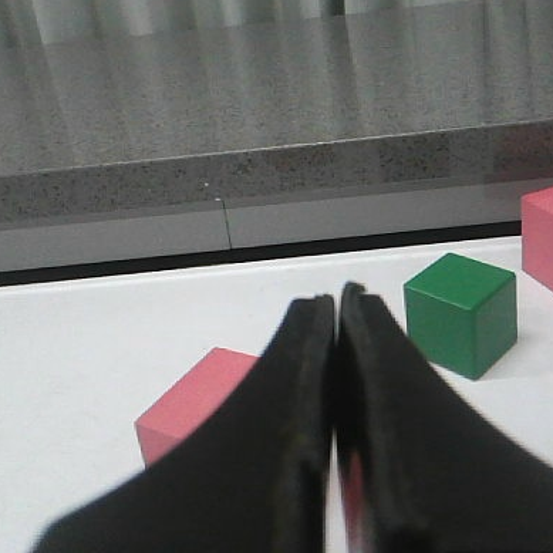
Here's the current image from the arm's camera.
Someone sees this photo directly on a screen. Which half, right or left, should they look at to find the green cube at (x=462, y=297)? right
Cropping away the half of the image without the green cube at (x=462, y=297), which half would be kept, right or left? right
